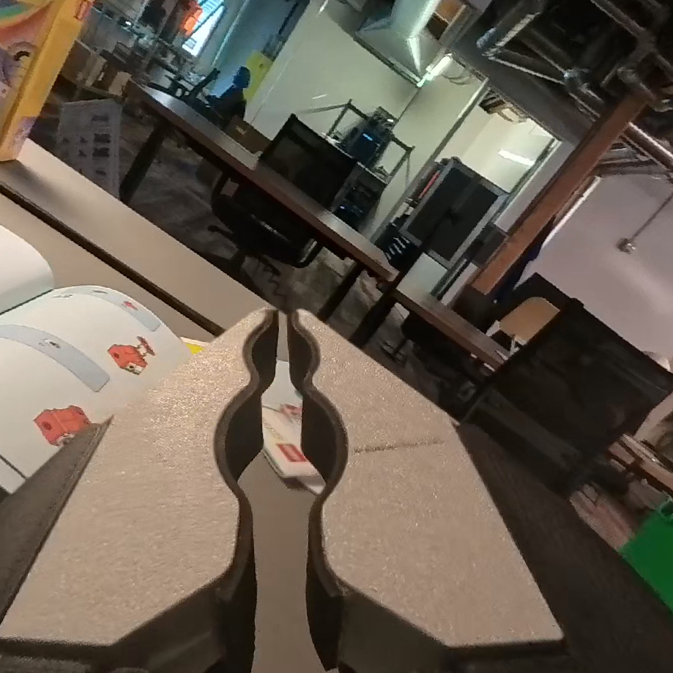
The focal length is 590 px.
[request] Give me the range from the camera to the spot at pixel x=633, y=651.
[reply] Somewhere near 6.5 centimeters.
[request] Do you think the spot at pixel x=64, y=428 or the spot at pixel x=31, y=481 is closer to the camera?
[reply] The spot at pixel x=31, y=481.
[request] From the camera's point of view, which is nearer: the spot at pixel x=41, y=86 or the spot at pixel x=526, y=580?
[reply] The spot at pixel x=526, y=580 is nearer the lens.
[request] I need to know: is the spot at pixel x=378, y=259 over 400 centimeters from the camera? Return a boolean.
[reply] false
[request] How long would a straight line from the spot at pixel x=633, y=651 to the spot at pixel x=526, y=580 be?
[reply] roughly 1.2 centimeters
